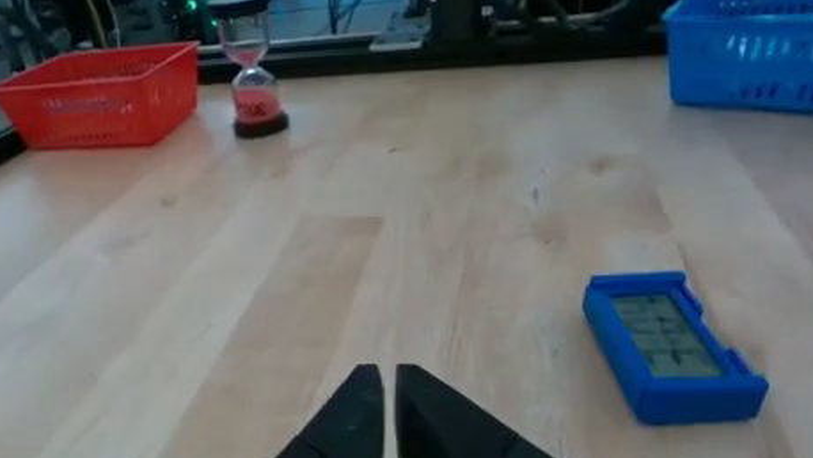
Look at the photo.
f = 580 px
<question>Compared with the red basket located at 102,98, is the blue clock further right or left in the photo?</question>
<answer>right</answer>
<question>Tell me: is the blue clock closer to or farther from the camera than the red basket located at 102,98?</question>
<answer>closer</answer>
<question>Starting from the red basket located at 102,98, which way in the image do you go to reach the blue clock: up or down?</question>
<answer>down</answer>
